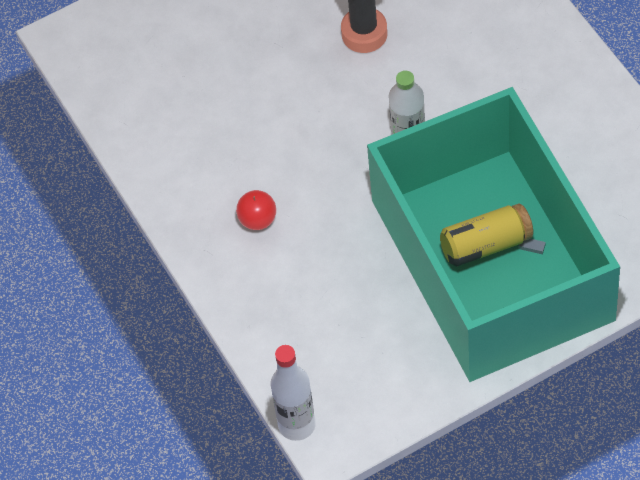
What depth does the camera see the jar at (486,234) at, in feet? Answer in a sentence.
I'd say 12.2 feet.
How far away does the block at (533,246) sit from the point where this was shot, in feet? Answer in a sentence.
The depth is 12.4 feet.
please estimate depth for the bottle at (406,103)
[feet] Tell me briefly.
Roughly 12.4 feet.
How far is the spot at pixel (467,226) away from the bottle at (406,103), in feet? Answer in a sentence.
My estimate is 0.8 feet.
Measure the straight-line distance from the block at (533,246) to the jar at (486,234). [feet] Tell me briefly.
About 0.3 feet apart.
Depth estimate for the spot at pixel (544,295), please. [feet] Tell me briefly.
Depth: 11.6 feet.
Give me the depth of the spot at pixel (134,207). [feet] Answer in a sentence.
That's 12.7 feet.
Distance of the spot at pixel (516,322) from the lens, in feet? Answer in a sentence.
The depth is 11.7 feet.
